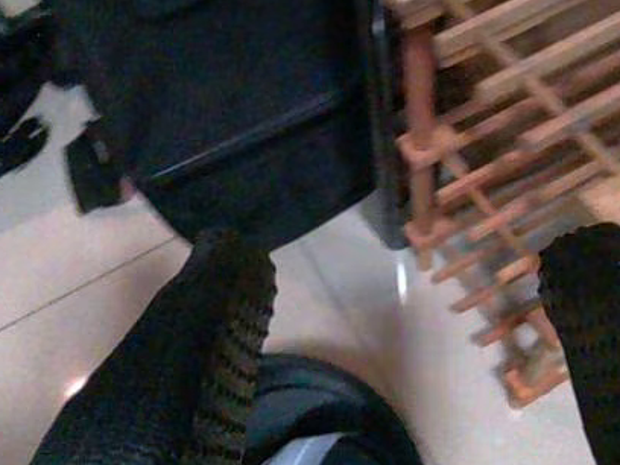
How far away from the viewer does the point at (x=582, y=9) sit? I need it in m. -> 0.386 metres
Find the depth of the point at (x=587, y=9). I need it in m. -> 0.386 metres
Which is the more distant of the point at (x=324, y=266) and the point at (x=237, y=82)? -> the point at (x=324, y=266)
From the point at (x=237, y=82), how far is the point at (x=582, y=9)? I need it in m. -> 0.379 metres
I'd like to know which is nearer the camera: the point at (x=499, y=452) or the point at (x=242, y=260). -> the point at (x=242, y=260)
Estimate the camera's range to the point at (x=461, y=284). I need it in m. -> 0.752 metres
